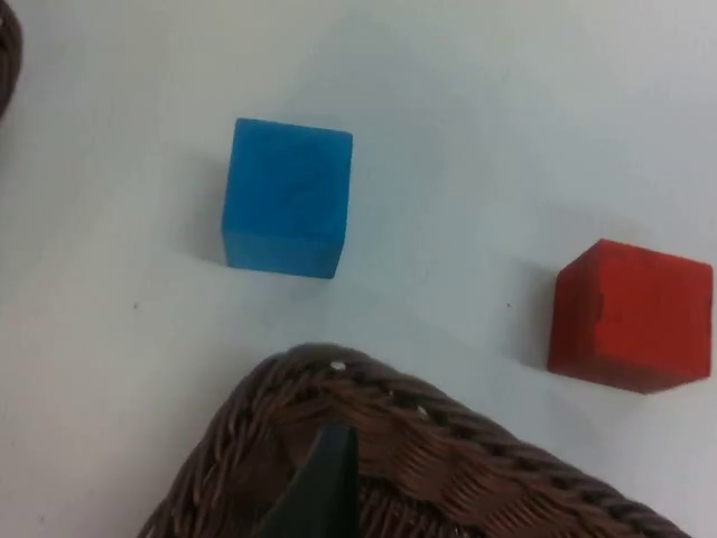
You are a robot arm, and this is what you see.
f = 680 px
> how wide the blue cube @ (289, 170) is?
About 48mm.
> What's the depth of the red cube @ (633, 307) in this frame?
About 277mm.
